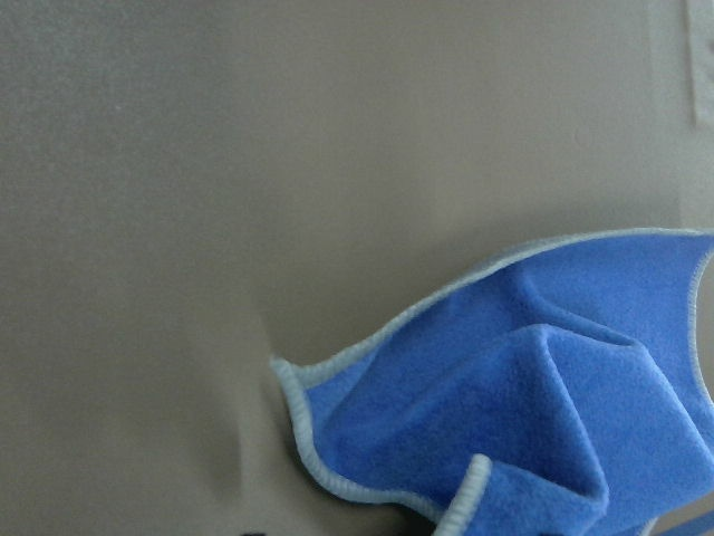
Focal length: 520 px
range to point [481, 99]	8.8 in
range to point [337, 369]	6.3 in
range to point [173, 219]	6.5 in
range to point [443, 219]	8.4 in
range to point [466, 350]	8.2 in
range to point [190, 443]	6.5 in
